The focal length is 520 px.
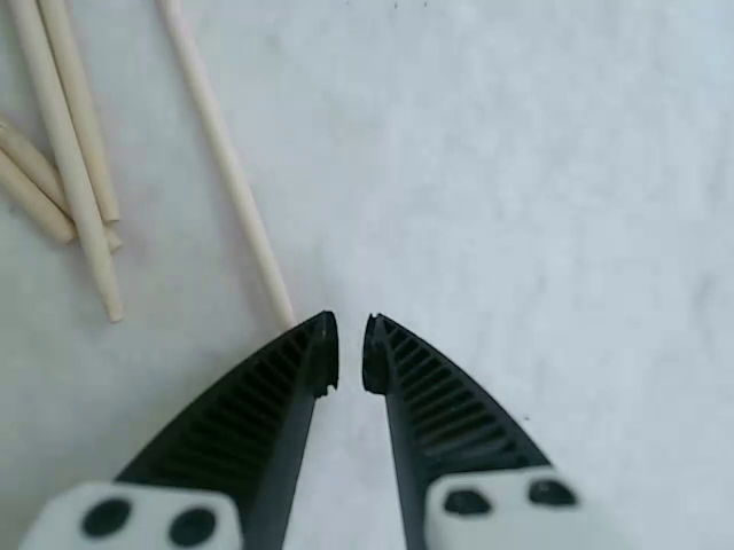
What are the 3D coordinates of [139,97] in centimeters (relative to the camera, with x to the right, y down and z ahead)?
(-6.7, -5.0, 14.5)

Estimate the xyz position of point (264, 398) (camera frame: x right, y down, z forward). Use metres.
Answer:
(-0.023, 0.025, 0.105)

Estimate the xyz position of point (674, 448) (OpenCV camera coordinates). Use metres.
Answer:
(0.107, 0.063, 0.188)

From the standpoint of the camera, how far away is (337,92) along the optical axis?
160mm

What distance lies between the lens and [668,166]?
186mm

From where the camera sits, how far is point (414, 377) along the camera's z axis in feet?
0.363

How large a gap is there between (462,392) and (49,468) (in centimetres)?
11.1

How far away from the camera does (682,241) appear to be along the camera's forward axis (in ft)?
0.618

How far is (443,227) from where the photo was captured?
168mm

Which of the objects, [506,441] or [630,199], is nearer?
[506,441]

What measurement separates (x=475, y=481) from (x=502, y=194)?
11.3 cm

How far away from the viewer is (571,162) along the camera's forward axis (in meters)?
0.180

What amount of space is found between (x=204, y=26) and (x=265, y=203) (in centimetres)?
5.4

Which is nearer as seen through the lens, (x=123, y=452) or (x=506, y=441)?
(x=506, y=441)

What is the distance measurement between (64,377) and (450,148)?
0.131 meters

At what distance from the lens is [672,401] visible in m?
0.188

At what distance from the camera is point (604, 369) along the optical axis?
18.1 centimetres

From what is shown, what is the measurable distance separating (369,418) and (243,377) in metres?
0.059

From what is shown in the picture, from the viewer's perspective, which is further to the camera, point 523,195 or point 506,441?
point 523,195

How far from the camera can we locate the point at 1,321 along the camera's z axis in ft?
0.444

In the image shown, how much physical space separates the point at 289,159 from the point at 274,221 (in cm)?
1.9
